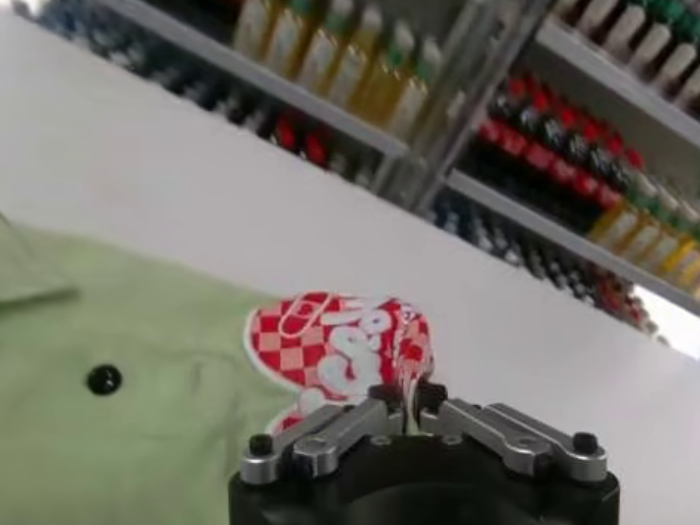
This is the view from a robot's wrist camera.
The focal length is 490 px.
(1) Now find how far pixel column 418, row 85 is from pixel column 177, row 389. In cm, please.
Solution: 94.2 centimetres.
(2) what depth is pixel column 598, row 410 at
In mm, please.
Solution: 458 millimetres.
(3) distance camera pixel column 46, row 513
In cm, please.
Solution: 19.7 centimetres.
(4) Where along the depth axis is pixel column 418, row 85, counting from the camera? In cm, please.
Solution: 105.4 centimetres.
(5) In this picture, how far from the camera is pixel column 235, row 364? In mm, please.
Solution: 293 millimetres.
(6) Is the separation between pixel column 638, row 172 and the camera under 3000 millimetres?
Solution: Yes.
